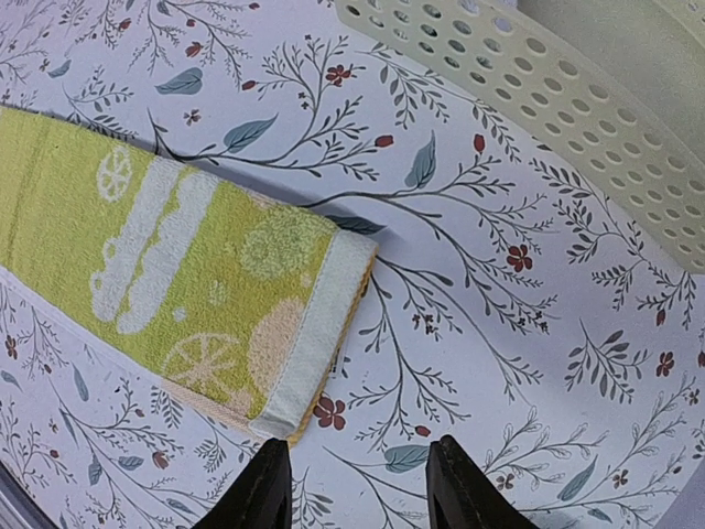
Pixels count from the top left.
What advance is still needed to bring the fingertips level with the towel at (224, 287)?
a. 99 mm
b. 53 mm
a.
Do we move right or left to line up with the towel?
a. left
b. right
a.
